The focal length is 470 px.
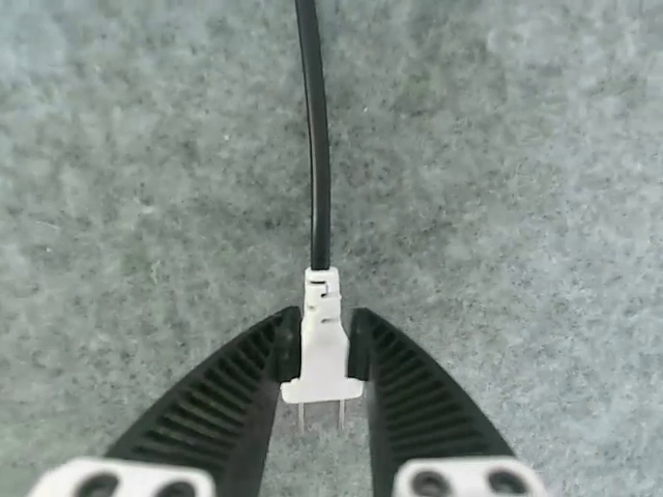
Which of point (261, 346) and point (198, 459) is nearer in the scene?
point (198, 459)

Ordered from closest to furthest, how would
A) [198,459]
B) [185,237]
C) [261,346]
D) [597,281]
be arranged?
[198,459], [261,346], [185,237], [597,281]

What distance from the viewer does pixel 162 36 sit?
12.6 centimetres

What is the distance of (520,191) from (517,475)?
0.10 m

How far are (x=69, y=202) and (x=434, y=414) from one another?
4.31 inches

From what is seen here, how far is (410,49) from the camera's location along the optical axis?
0.14 meters

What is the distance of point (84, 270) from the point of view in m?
0.13

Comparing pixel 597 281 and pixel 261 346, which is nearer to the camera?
pixel 261 346

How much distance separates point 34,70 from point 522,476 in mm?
145

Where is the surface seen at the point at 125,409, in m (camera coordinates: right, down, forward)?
(-0.064, 0.048, 0.139)

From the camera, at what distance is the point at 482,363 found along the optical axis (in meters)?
0.16

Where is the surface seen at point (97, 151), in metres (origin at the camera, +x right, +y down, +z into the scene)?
(-0.066, -0.027, 0.128)

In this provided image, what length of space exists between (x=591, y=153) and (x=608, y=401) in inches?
3.48

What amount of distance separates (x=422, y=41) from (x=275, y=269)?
3.15 inches

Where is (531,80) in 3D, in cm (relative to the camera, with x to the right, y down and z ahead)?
(5.9, -5.2, 14.5)

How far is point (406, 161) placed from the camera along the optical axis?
0.14 meters

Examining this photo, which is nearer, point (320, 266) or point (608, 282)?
point (320, 266)

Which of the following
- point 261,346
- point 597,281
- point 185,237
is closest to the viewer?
point 261,346

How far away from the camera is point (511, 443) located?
165 mm

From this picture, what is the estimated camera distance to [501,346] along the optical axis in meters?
0.16

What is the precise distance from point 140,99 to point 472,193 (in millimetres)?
101

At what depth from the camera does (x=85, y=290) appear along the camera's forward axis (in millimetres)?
132

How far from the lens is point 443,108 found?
142 mm
